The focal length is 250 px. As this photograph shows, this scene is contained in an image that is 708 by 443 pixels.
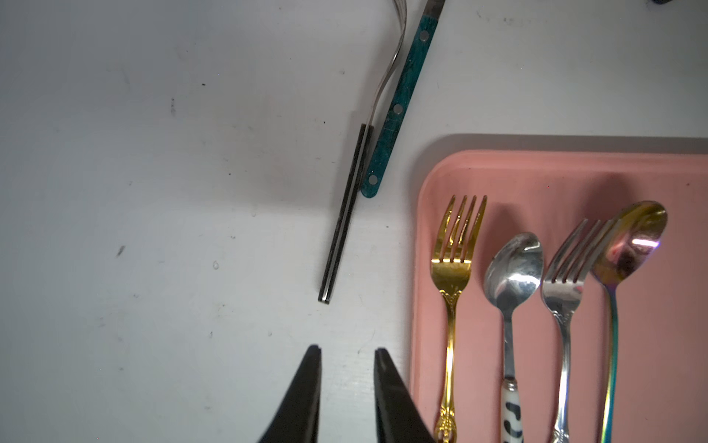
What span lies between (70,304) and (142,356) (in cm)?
6.6

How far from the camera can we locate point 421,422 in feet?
0.20

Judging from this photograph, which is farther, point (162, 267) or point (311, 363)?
point (162, 267)

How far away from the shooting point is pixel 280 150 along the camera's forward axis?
0.581 ft

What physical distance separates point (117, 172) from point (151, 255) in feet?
0.20

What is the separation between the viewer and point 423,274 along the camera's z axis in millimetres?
174

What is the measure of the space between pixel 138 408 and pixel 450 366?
0.23 meters

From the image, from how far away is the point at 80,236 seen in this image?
7.28 inches

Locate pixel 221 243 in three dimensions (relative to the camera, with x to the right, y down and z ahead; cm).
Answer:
(-9.4, 1.8, 18.1)

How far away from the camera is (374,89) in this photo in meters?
0.17

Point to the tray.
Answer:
(659,345)

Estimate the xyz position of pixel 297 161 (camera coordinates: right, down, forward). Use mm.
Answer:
(-38, -37, 177)

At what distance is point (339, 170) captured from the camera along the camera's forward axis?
17.6 cm

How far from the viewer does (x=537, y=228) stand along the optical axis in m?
0.17

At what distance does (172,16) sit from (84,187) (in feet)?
0.44

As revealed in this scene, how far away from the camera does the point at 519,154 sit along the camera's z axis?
16.2 centimetres

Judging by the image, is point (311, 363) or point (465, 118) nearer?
point (311, 363)
